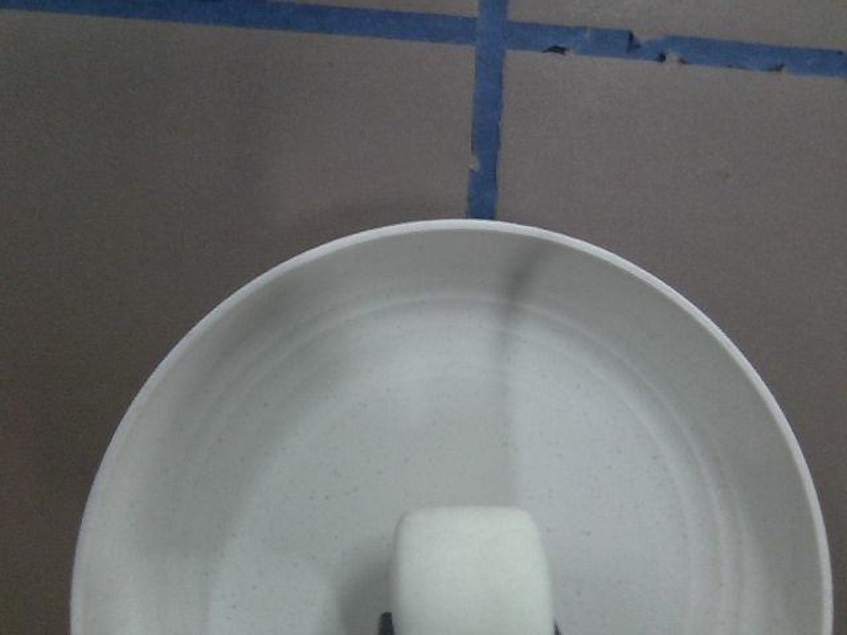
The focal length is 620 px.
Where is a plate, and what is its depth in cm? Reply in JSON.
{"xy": [433, 363], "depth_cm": 18.7}
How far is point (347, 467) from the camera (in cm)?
18.4
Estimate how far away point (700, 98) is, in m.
0.205
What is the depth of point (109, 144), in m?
0.194
